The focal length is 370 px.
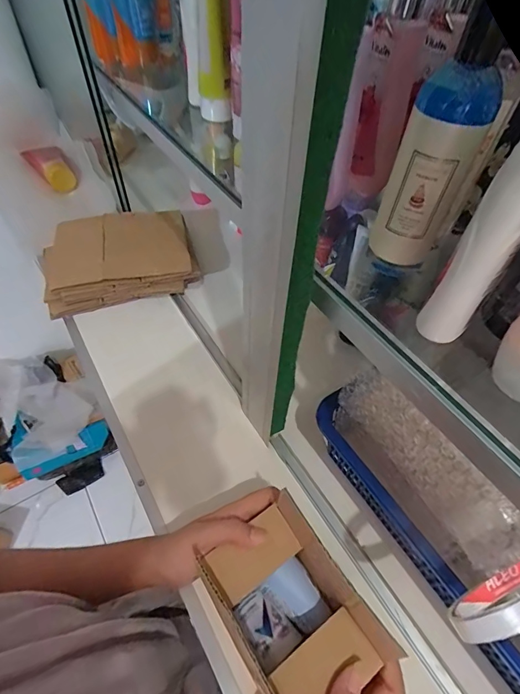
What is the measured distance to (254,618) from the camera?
30.9cm

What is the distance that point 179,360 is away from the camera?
50.2cm

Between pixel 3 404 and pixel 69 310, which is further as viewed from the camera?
pixel 3 404

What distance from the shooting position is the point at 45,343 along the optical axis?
140.4 centimetres

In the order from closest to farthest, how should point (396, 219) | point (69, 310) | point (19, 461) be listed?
1. point (396, 219)
2. point (69, 310)
3. point (19, 461)

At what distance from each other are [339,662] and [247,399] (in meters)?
0.253

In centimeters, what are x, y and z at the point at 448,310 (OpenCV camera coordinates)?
(10.5, -2.0, 20.6)

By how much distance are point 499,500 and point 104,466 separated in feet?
4.663

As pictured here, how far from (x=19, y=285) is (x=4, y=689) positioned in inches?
46.39

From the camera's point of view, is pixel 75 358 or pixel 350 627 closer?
pixel 350 627

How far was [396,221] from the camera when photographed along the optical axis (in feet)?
0.758

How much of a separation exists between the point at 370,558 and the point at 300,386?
0.689 ft

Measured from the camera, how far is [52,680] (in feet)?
0.694

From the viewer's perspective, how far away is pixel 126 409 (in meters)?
0.459

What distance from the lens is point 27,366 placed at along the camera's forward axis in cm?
136.2

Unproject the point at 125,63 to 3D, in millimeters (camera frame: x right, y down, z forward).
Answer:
(-192, -405, 531)

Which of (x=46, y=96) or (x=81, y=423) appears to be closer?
(x=46, y=96)

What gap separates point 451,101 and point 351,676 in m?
0.354

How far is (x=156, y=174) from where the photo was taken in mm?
913

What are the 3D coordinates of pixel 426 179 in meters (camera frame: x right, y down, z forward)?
(0.093, -0.094, 0.208)

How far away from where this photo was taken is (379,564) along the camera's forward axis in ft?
1.239

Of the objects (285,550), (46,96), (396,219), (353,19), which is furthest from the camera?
(46,96)

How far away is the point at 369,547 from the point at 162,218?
57.6 cm
